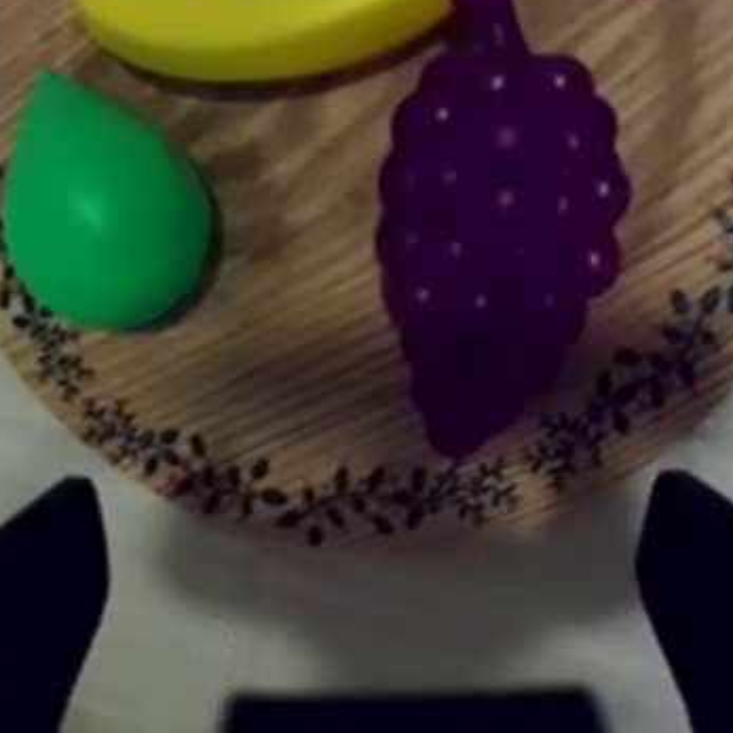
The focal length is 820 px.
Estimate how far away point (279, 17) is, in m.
0.221
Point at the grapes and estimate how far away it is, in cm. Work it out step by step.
Pixel: (501, 224)
Opposite edges: (380, 196), (613, 233)
Size in pixels = √((613 − 380)² + (233 − 196)²) = 236 px
Real size ≈ 6.4 cm
Distance = focal length × real size / size in pixels = 820 × 6.4 / 236 = 22.2 cm
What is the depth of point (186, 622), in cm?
30.7
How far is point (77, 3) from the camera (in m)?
0.245
